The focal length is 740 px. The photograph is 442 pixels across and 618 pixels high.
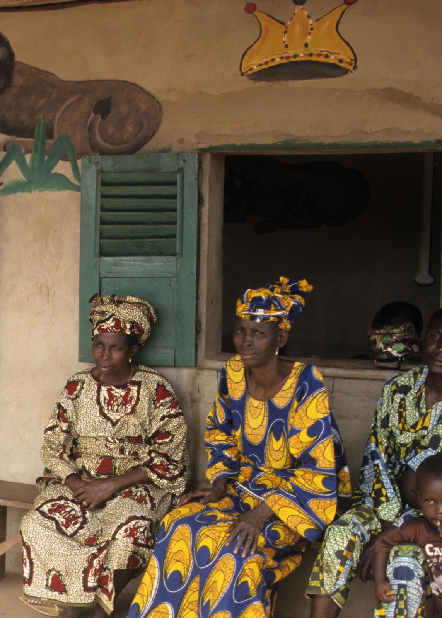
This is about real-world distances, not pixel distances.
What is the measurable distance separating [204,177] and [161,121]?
390 millimetres

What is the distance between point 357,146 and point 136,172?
1.17m

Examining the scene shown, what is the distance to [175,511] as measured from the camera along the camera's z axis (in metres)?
3.17

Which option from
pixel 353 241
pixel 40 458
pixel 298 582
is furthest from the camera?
pixel 353 241

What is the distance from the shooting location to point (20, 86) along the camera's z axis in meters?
4.22

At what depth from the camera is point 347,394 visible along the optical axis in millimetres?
3699

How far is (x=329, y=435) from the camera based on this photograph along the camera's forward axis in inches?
123

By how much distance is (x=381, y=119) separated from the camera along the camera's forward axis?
3.60m

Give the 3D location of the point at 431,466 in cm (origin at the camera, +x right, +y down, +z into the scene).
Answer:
(77, 58, 271)

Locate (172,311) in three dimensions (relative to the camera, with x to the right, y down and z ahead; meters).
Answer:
(-0.26, 0.01, 3.92)

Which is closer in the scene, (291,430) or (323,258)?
(291,430)

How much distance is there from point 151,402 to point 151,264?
0.74 m

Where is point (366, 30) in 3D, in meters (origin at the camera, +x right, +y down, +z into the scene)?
(0.71, -1.37, 3.61)

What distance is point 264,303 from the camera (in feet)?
10.6

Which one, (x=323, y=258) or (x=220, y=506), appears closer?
(x=220, y=506)

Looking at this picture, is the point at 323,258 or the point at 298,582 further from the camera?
the point at 323,258

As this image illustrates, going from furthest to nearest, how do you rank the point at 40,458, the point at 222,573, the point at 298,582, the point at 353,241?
the point at 353,241, the point at 40,458, the point at 298,582, the point at 222,573

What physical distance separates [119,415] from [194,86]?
5.79 ft

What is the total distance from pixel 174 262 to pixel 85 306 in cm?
56

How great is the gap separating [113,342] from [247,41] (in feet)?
5.54

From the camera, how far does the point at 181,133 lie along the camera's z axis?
393 cm

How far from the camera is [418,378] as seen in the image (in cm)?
323

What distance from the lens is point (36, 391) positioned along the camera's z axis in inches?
167
